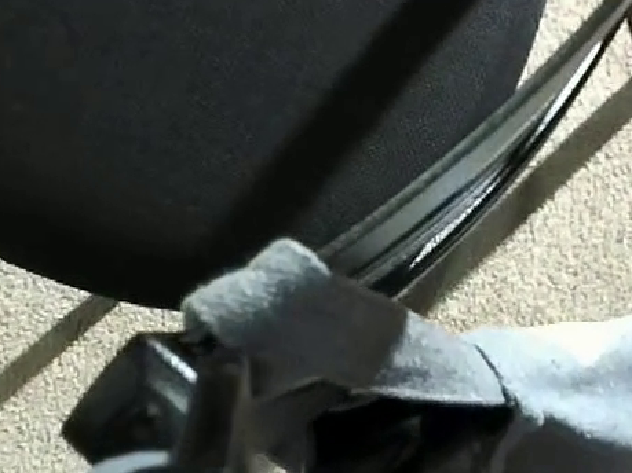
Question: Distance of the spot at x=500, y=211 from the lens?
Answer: roughly 113 cm

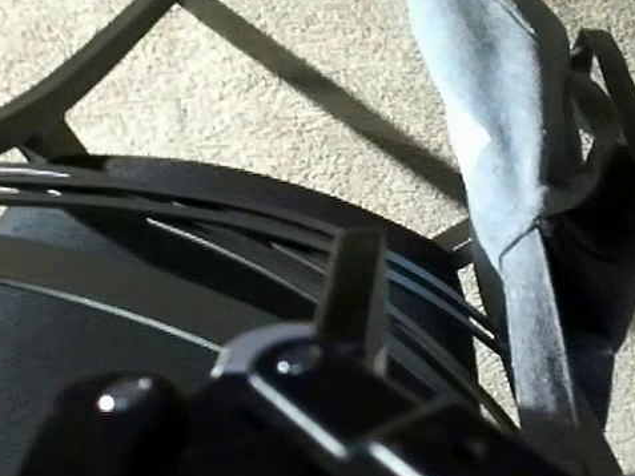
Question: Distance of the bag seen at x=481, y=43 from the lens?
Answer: roughly 68 cm

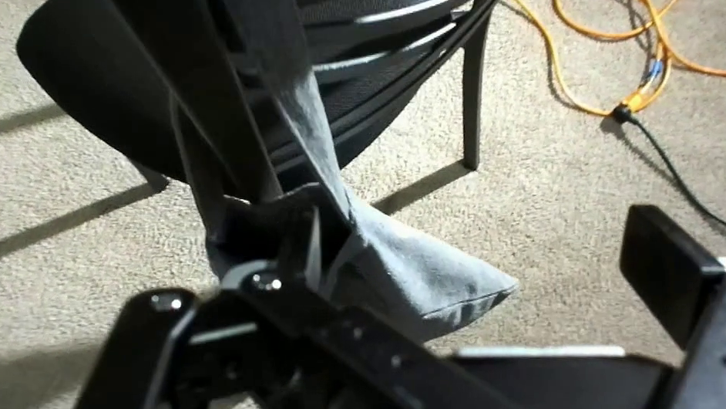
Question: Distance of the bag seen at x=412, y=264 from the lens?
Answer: roughly 50 cm

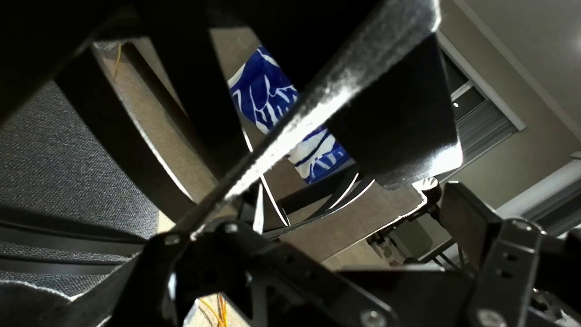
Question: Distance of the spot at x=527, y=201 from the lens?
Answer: roughly 337 cm

